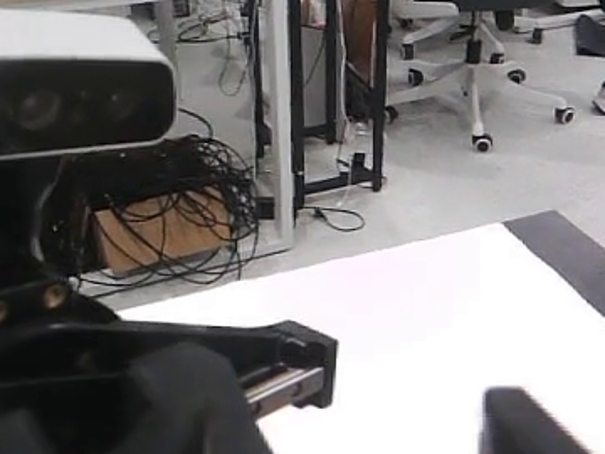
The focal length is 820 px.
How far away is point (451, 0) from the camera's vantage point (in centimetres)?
246.2

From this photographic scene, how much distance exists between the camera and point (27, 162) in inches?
7.34

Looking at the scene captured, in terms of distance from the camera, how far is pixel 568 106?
2771 mm

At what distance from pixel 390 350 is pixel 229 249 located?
58.31 inches

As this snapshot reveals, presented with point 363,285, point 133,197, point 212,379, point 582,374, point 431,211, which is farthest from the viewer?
point 431,211

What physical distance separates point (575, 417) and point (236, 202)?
1572mm

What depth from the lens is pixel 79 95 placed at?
0.179m

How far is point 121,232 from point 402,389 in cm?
145.6

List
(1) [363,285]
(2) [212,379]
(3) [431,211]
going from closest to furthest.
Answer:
(2) [212,379], (1) [363,285], (3) [431,211]

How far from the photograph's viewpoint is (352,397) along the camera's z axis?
2.113ft

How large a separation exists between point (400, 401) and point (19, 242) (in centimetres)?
48.1

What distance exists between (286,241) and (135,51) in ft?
6.475

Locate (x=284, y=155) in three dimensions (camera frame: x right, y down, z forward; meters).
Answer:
(-0.044, -0.178, 2.056)

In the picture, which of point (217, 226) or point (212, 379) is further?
point (217, 226)

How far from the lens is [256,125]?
2504 mm

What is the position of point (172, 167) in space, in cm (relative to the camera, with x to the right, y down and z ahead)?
(-33.5, -15.4, 215.3)

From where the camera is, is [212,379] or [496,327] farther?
[496,327]

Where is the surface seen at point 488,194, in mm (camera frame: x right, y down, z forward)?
(536, -95, 2357)

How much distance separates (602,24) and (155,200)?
2157mm

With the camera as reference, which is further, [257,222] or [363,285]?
[257,222]

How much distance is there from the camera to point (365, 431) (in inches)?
24.17

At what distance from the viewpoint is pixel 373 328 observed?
28.16 inches

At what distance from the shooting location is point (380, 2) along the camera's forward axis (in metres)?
2.226
